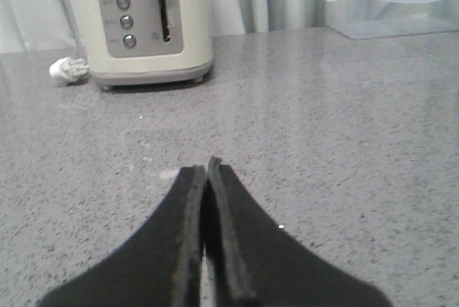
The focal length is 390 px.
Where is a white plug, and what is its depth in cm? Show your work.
Pixel: (70, 70)
Opposite edges: (66, 56), (72, 84)
Size in the image = sqrt((72 - 66)**2 + (84 - 56)**2) = 29 px
Actual size ~ 3.5 cm
Depth = focal length * actual size / size in the image = 390 * 3.5 / 29 = 47.1 cm
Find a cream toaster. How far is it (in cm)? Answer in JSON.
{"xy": [137, 6], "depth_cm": 40.5}
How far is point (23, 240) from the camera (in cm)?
23.8
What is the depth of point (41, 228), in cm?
24.7
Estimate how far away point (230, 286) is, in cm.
6.7
